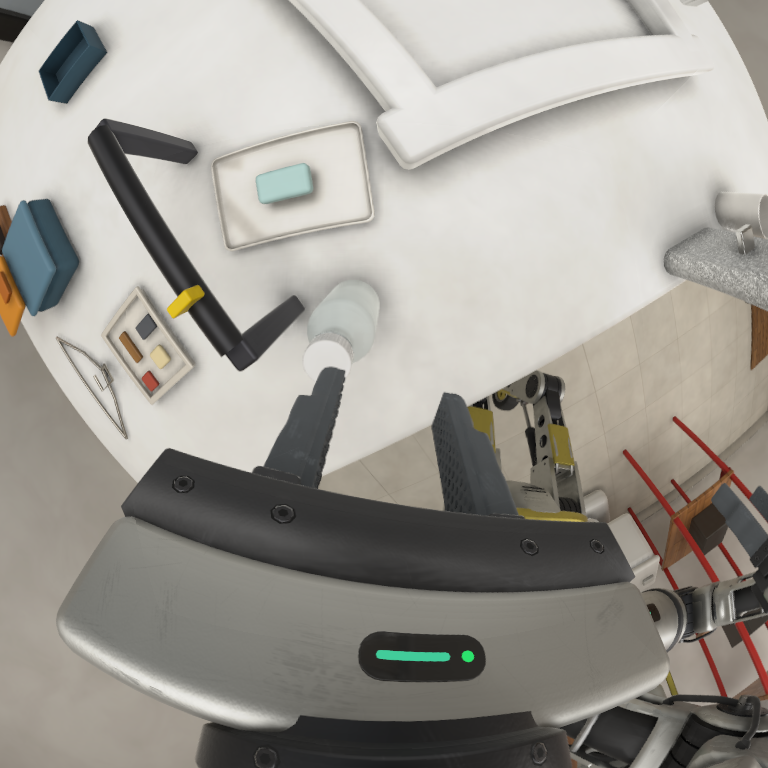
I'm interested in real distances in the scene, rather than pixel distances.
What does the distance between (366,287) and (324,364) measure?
155mm

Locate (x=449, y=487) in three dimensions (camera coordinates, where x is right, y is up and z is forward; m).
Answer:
(0.023, -0.036, 0.110)

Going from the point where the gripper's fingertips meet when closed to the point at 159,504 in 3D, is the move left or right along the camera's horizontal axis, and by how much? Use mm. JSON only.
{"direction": "left", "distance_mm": 44}

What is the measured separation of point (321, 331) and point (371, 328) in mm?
45

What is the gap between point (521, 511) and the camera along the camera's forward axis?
57.4cm

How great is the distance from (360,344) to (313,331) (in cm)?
4.0

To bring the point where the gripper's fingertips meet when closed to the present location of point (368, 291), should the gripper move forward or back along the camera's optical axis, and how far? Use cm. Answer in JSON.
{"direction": "forward", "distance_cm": 18.4}

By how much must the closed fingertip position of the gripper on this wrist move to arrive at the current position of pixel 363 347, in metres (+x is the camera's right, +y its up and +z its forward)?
(-0.020, 0.037, 0.119)

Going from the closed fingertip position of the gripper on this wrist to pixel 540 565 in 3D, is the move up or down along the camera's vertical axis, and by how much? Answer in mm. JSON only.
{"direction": "down", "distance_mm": 30}

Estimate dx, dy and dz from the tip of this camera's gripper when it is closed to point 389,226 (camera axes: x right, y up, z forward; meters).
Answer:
(0.003, 0.182, 0.189)

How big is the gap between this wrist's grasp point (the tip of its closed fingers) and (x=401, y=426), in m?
0.310

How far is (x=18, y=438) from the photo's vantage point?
3.004 ft

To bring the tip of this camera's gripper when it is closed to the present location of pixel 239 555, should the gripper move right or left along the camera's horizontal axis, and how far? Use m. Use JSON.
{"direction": "left", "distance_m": 0.027}

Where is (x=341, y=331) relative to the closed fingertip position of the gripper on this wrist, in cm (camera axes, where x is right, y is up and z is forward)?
(-3.5, 4.6, 9.2)

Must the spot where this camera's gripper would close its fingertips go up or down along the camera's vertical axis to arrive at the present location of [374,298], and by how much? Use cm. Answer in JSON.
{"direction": "up", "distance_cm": 9.6}

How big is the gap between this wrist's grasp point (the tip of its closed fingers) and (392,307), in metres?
0.251

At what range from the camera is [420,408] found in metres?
0.444

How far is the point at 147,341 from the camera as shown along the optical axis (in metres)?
0.396

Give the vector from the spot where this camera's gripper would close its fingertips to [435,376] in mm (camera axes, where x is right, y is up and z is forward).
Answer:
(63, 17, 270)

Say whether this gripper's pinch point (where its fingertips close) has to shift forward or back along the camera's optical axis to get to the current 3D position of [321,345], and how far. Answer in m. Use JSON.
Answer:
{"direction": "forward", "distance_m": 0.063}
